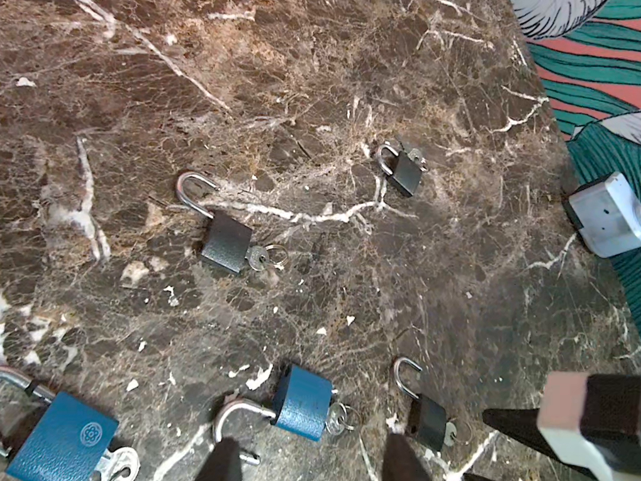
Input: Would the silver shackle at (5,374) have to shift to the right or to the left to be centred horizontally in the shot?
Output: right
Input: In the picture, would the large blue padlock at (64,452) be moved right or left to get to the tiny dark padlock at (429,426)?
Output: right
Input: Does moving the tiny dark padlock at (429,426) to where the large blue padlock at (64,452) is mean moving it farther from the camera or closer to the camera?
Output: closer
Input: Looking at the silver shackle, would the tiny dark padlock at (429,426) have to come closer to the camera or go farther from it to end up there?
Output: closer
